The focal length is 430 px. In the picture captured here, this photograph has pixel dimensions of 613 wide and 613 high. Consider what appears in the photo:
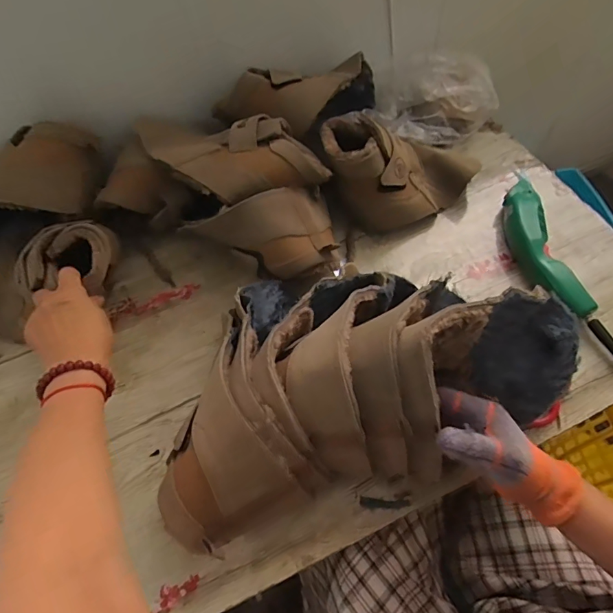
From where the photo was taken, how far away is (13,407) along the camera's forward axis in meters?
0.550

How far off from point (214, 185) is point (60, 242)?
0.195 m

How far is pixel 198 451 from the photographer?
36.5cm

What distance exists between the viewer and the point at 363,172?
0.562 metres

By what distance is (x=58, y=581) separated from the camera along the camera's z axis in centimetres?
24.5

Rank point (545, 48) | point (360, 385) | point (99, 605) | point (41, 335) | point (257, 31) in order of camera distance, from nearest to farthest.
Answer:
point (99, 605)
point (360, 385)
point (41, 335)
point (257, 31)
point (545, 48)

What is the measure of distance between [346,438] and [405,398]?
0.203ft

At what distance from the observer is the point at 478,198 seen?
0.660 m

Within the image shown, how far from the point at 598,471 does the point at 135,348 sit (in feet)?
2.482

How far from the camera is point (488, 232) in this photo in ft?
2.080

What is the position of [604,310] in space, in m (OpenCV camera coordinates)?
(0.378, 0.006, 0.549)

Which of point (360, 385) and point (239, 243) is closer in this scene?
point (360, 385)

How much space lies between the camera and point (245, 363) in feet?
1.281

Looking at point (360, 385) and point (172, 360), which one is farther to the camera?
point (172, 360)

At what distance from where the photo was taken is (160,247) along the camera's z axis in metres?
0.650

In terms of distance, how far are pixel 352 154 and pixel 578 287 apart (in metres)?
0.322

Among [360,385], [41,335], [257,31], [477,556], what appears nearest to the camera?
[360,385]

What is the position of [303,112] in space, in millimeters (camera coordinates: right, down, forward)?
(-4, -263, 587)

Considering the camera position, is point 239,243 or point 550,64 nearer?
point 239,243

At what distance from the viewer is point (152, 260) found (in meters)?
0.635

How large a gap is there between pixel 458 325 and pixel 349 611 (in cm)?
29.7

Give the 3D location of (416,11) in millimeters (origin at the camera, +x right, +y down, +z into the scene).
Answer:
(185, -496, 727)

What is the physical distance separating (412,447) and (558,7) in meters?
1.270
